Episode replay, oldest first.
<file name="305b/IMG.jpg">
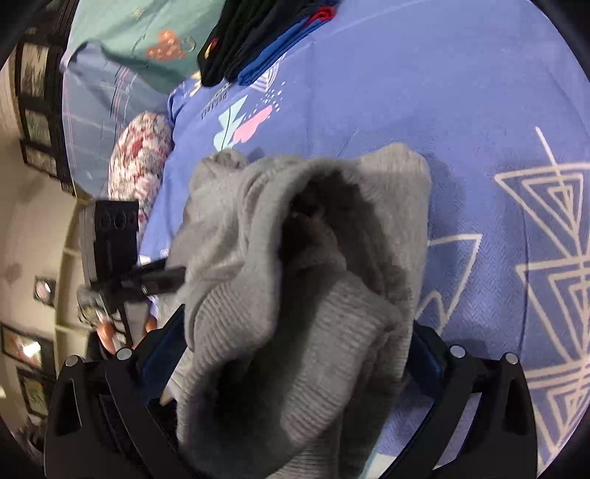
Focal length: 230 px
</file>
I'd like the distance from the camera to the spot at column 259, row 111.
Approx. 12.5 inches
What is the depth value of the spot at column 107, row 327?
Approx. 7.5 inches
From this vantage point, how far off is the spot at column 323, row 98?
Approx. 8.6 inches
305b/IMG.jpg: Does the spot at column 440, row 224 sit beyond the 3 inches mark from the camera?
Yes
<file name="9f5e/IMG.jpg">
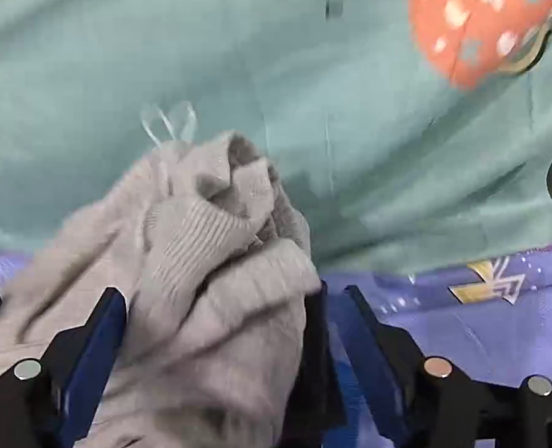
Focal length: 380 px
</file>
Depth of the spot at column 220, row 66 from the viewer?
Approx. 9.9 inches
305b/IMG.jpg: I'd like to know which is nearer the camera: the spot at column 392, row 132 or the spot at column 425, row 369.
The spot at column 425, row 369
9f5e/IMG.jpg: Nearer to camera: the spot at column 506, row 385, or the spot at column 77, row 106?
The spot at column 506, row 385
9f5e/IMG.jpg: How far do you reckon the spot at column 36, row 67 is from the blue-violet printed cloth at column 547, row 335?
Approx. 18.9 inches
